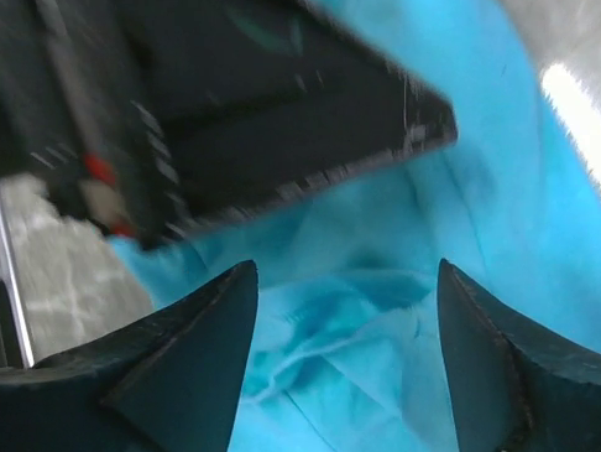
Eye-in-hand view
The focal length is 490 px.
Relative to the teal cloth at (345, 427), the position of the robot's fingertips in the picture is higher.
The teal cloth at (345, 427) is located 3.5in from the end effector's fingertips.
